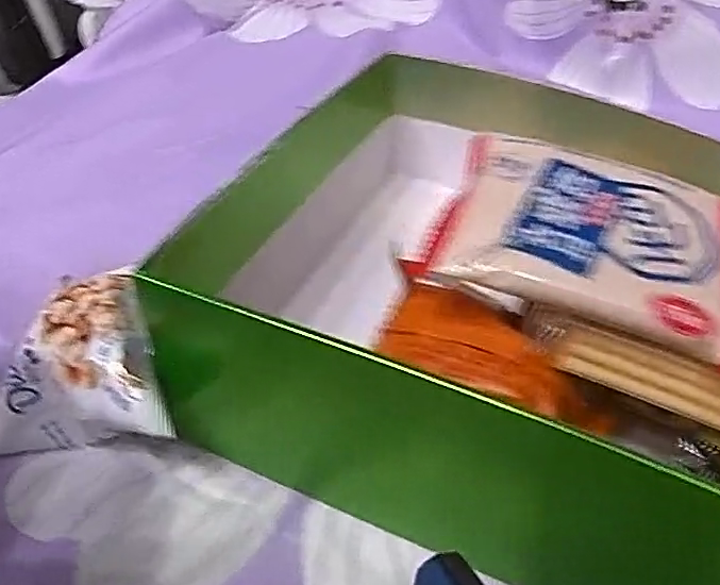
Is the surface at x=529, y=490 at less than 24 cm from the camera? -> yes
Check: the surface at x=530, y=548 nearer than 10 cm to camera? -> no
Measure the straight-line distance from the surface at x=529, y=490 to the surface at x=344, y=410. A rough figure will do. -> 5 cm
